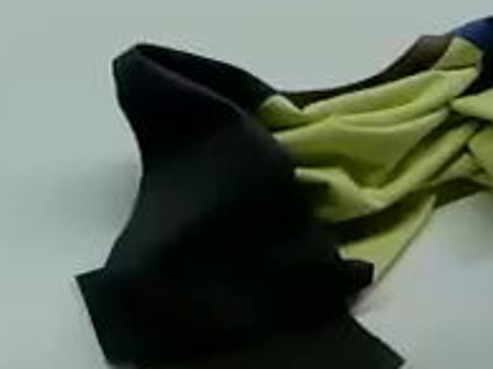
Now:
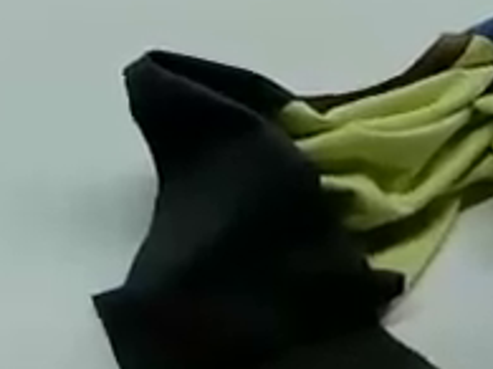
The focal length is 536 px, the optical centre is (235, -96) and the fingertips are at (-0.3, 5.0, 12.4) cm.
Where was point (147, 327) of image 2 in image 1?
[127, 306]
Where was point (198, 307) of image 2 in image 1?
[177, 288]
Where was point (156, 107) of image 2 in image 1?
[143, 98]
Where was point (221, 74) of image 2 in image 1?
[206, 68]
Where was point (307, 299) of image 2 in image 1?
[282, 288]
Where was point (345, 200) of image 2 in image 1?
[319, 192]
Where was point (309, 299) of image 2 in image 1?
[284, 288]
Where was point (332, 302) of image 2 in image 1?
[305, 291]
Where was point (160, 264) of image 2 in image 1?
[141, 246]
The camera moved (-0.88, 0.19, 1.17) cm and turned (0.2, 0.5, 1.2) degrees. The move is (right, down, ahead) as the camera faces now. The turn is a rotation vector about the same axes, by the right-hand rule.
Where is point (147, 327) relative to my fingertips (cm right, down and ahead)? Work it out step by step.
In image 1: (127, 306)
Lens distortion: too large to triangulate
Depth by eye ≈ 16.3 cm
Right of the camera ≈ -3.5 cm
Down from the camera ≈ 17.0 cm
From the fingertips = (right, down, depth) - fingertips = (-3.5, 17.0, 16.3) - (-0.3, 5.0, 12.4) = (-3.2, 12.0, 3.9) cm
Between the fingers? no
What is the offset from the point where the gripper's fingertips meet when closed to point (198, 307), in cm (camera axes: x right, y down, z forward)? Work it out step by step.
In image 1: (177, 288)
Lens distortion: too large to triangulate
Depth by eye ≈ 16.5 cm
Right of the camera ≈ -1.4 cm
Down from the camera ≈ 15.7 cm
From the fingertips = (right, down, depth) - fingertips = (-1.4, 15.7, 16.5) - (-0.3, 5.0, 12.4) = (-1.1, 10.7, 4.1) cm
Between the fingers? no
